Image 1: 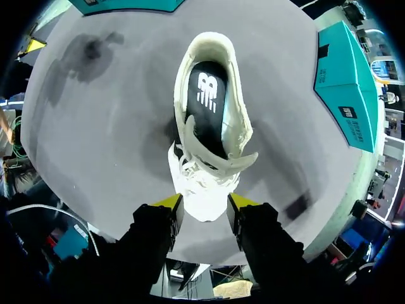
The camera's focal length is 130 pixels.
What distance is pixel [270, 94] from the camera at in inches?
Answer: 9 inches
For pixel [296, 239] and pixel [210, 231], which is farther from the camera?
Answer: pixel [296, 239]
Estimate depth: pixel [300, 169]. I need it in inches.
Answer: 11 inches
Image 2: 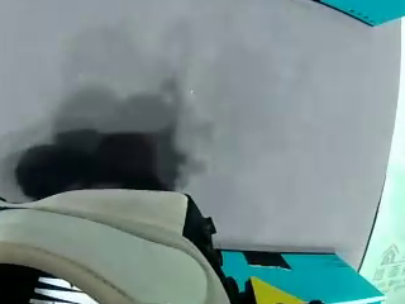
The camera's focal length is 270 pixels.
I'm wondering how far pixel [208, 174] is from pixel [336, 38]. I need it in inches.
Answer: 11 inches
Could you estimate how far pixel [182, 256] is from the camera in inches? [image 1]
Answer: 12 inches
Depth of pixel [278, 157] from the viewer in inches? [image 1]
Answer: 10 inches
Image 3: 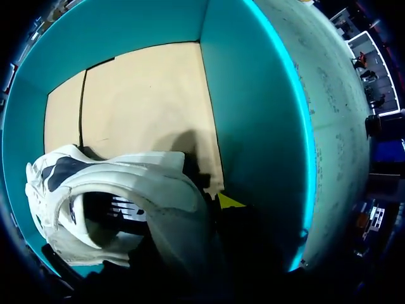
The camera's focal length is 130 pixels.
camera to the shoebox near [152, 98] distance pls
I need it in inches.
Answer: 6 inches
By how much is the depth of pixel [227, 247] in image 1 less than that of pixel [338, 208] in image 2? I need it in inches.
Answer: 3 inches
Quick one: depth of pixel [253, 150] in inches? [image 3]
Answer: 3 inches
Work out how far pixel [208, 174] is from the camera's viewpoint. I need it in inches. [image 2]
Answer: 14 inches
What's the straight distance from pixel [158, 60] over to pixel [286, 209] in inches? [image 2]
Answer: 11 inches
